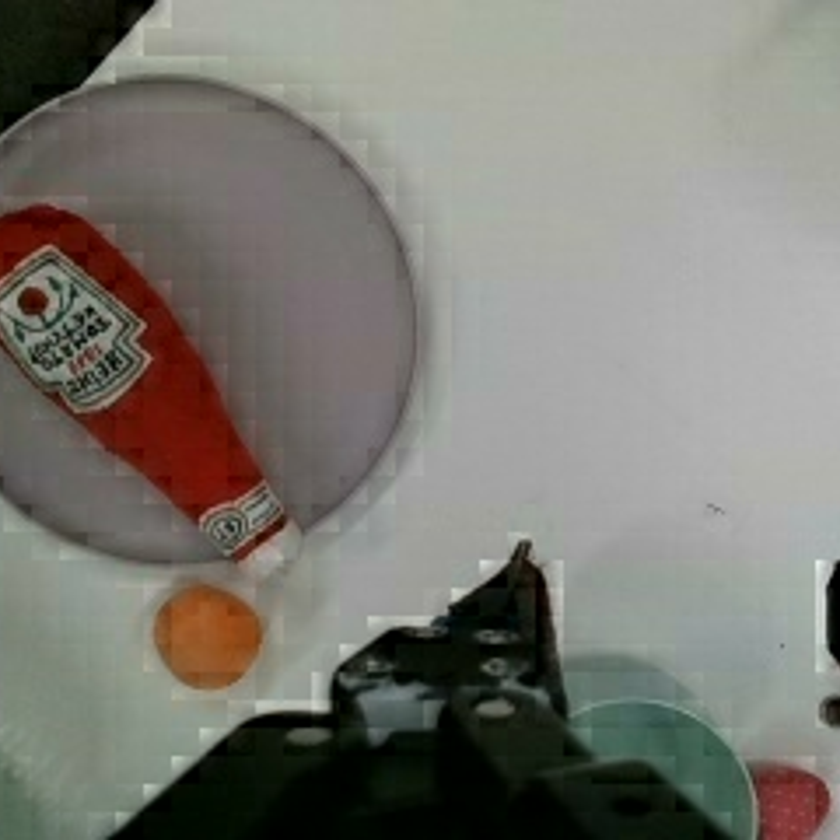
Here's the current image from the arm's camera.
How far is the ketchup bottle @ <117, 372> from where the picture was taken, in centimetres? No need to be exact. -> 50
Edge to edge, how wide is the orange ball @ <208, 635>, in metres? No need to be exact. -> 0.05
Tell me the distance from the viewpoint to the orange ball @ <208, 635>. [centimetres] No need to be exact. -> 54
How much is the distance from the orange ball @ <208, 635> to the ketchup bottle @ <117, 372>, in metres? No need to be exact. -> 0.14
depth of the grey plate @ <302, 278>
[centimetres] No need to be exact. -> 54
